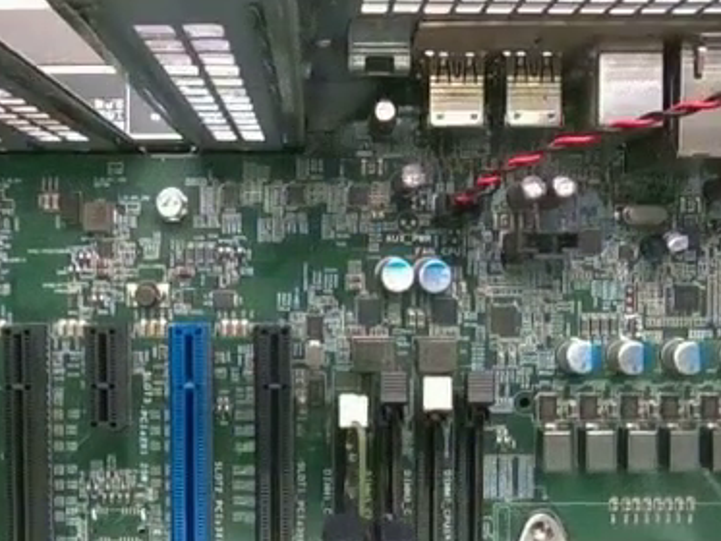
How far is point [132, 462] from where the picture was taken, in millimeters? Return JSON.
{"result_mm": 187}

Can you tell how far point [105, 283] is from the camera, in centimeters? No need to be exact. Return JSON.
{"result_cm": 19}

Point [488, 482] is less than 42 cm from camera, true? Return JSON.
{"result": true}

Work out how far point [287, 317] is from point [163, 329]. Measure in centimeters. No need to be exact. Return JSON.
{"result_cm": 3}

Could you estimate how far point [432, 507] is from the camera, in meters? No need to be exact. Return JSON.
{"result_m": 0.19}

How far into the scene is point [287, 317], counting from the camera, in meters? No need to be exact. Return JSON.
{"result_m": 0.19}

